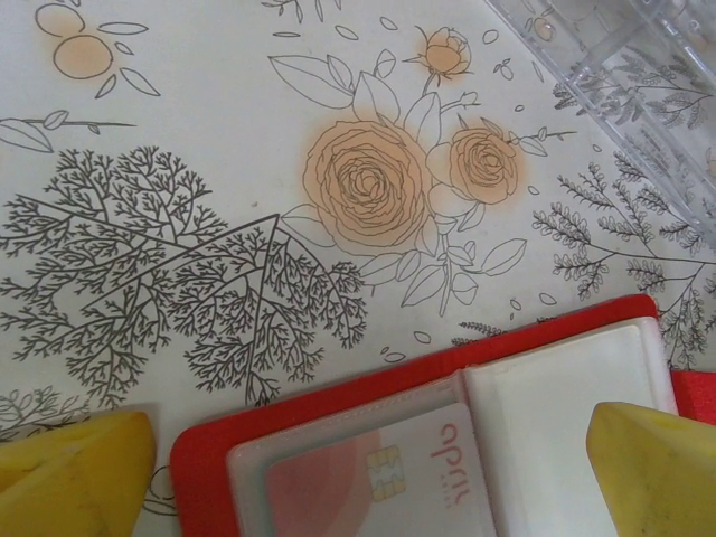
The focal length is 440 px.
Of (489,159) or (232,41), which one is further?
(489,159)

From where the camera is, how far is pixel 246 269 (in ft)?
0.361

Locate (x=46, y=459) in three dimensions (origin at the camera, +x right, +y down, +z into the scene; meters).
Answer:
(-0.052, 0.031, 0.071)

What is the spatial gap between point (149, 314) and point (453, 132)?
0.103 metres

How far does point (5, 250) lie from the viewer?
93 millimetres

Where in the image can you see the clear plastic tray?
[638,66]

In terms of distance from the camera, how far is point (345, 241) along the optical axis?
4.75 inches

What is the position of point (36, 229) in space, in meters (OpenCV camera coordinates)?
(-0.072, -0.009, 0.095)

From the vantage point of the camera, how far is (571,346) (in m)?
0.135

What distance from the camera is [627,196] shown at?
0.163 metres

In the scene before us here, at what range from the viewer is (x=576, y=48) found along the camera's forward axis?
166 millimetres

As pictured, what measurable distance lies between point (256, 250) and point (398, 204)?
44 millimetres

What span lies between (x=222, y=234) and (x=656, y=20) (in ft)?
0.560

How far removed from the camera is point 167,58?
112 millimetres

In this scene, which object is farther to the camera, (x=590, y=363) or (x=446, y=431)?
(x=590, y=363)

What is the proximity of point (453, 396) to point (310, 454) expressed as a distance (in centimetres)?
4.2

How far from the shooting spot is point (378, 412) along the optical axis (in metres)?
0.109

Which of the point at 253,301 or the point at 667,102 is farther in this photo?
the point at 667,102
